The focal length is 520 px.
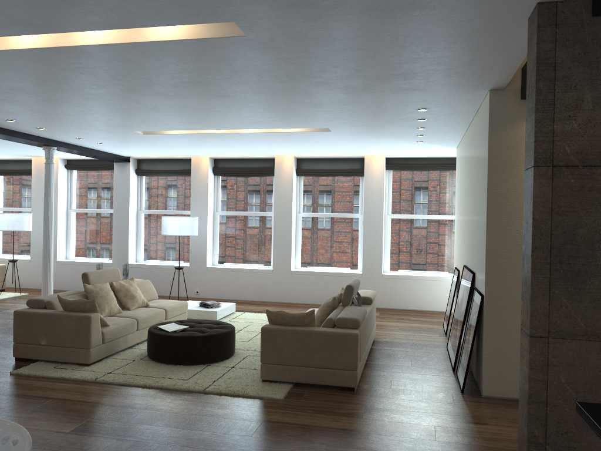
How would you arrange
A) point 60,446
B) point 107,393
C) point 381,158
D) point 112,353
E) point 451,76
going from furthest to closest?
1. point 381,158
2. point 112,353
3. point 107,393
4. point 451,76
5. point 60,446

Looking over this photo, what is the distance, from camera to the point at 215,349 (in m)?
6.00

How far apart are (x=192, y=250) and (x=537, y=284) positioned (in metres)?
8.84

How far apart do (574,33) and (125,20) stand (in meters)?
2.82

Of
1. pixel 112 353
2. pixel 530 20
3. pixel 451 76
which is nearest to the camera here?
pixel 530 20

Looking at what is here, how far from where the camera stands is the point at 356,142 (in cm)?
862

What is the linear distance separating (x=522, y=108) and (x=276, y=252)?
649 centimetres

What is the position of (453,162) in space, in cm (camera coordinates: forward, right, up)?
(1023, 302, 124)

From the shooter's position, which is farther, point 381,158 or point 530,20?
point 381,158

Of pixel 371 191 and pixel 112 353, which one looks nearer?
pixel 112 353

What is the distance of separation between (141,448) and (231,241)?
24.9 ft

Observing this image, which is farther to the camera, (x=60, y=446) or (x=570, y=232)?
(x=60, y=446)

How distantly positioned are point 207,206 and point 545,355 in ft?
28.7

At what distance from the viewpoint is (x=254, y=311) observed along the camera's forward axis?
31.5ft

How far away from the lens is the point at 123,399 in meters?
4.80

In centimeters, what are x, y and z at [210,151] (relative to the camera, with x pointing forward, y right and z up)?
(1004, -173, 143)

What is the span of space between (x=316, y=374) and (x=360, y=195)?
235 inches

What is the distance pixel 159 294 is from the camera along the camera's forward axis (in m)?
11.3

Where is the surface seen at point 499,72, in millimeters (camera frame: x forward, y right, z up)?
(4489, 1718, 1319)

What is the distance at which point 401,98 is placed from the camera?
5.49 metres

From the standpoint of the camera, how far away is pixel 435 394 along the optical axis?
16.8 feet

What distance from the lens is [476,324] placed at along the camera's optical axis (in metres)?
5.14

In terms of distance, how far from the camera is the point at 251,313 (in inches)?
364
